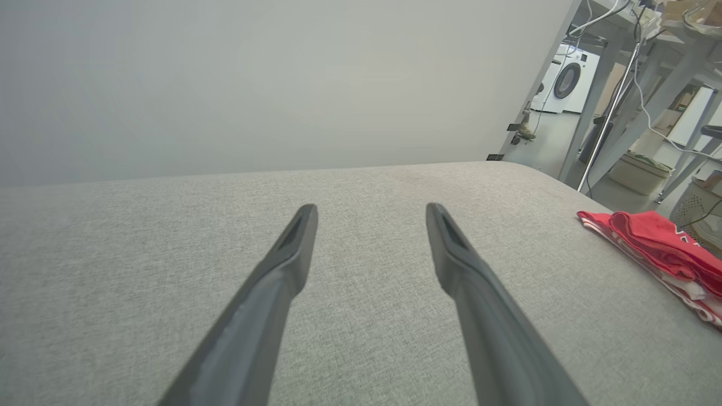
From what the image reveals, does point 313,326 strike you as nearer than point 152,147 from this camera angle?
Yes

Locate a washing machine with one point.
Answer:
(569,82)

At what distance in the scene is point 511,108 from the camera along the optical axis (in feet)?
2.353

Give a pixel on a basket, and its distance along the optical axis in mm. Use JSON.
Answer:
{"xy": [640, 168], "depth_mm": 1760}

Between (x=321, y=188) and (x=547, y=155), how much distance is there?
2.138m

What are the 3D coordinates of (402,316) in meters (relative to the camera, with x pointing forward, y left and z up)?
(0.189, -0.028, -0.085)

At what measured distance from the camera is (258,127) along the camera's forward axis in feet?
1.682

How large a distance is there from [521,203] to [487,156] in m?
0.445

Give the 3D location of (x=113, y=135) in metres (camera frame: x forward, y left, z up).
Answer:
(0.433, 0.403, 0.093)

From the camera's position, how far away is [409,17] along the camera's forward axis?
49.8cm

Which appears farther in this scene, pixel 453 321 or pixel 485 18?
pixel 485 18

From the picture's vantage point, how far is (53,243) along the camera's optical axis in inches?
7.24

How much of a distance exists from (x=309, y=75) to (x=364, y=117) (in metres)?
0.140

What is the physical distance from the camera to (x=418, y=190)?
1.189 ft

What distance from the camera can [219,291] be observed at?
7.01 inches

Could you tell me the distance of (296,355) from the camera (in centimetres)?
15.4

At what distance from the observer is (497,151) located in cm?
79.4

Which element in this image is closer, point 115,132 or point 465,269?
point 465,269

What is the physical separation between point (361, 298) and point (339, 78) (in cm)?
43.4
